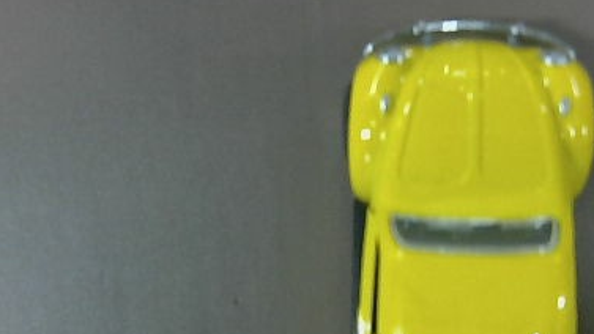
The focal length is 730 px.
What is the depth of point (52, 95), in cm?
16.9
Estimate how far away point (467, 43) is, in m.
0.14
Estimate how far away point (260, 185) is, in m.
0.17
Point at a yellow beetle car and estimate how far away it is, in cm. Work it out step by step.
Pixel: (471, 114)
Edge pixels: (358, 291), (575, 291)
Size in pixels = 575 - 358 = 217 px
Physical size ≈ 4.1 cm
Distance = focal length · physical size / size in pixels = 730 · 4.1 / 217 = 13.8 cm
